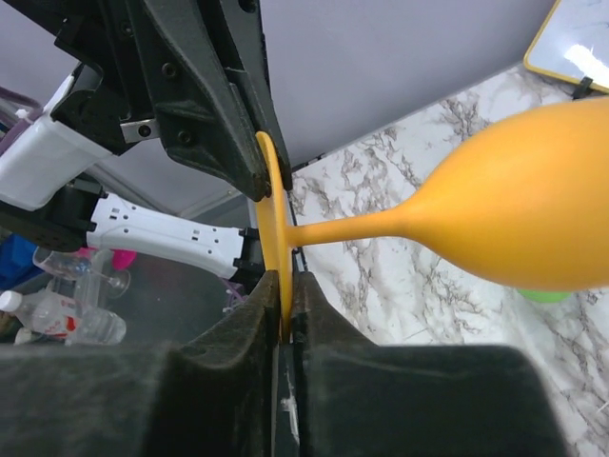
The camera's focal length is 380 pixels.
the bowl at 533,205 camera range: 0.12 meters
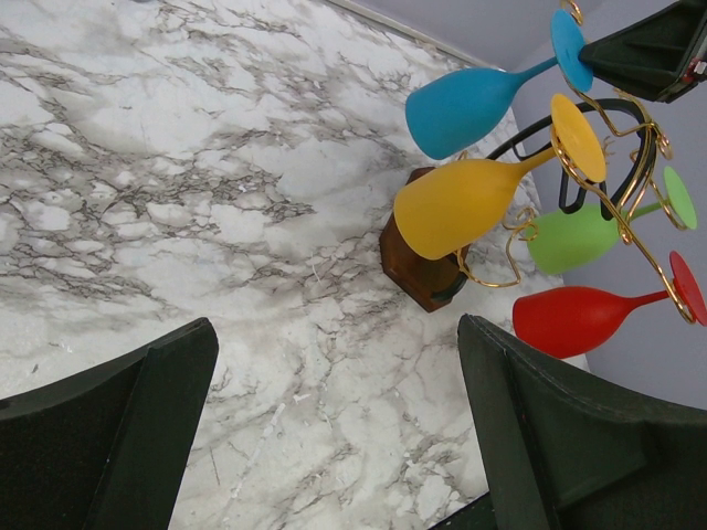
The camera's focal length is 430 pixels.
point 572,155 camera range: 0.30 meters
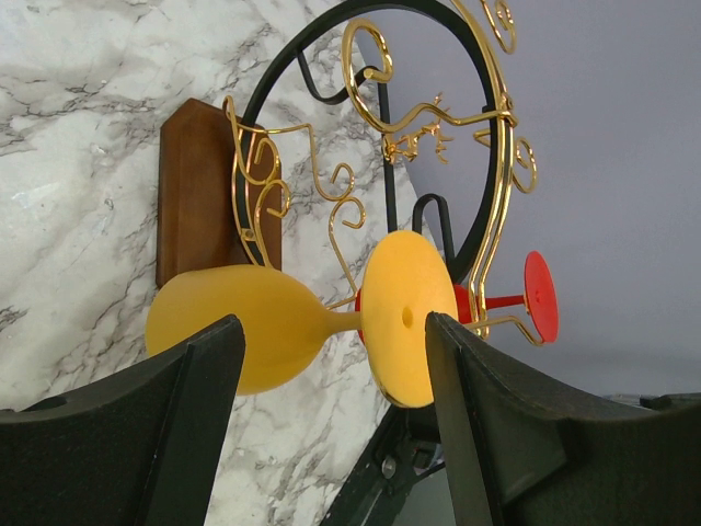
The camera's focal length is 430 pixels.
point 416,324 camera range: 0.18 meters
